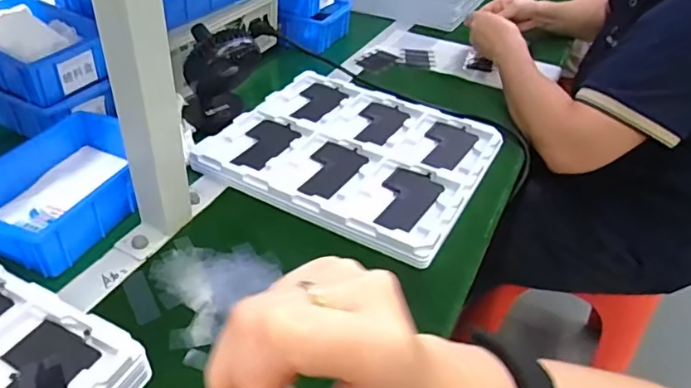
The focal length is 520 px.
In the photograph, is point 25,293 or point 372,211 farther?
point 372,211

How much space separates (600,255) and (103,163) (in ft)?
2.494

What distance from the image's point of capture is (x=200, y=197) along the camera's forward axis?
0.599 metres

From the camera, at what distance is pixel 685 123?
2.359 feet

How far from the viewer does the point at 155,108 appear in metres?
0.465

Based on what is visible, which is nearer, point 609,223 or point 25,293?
point 25,293

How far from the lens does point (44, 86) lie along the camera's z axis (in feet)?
2.006

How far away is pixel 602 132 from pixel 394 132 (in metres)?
0.262

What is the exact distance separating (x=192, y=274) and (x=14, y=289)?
0.152 m

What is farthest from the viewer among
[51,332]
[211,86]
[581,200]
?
[581,200]

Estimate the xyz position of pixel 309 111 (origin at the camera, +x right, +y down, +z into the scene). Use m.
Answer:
(-0.053, -0.117, 0.743)

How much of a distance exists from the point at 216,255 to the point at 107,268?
10.7cm

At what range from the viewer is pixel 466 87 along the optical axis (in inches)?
34.12

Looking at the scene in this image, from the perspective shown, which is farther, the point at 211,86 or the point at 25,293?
the point at 211,86

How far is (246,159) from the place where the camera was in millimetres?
636

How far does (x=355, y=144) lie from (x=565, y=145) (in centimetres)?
28.1

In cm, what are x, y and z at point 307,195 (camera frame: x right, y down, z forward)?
(-4.4, 0.1, 58.5)

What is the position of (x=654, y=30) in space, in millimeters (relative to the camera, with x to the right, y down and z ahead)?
(392, -209, 694)

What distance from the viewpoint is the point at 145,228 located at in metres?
0.549

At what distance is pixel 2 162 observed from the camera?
53.6 cm

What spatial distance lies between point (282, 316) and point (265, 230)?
1.409ft

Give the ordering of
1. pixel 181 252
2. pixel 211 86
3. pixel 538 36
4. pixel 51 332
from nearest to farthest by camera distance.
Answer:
pixel 51 332 < pixel 181 252 < pixel 211 86 < pixel 538 36

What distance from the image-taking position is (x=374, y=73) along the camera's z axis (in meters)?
0.888
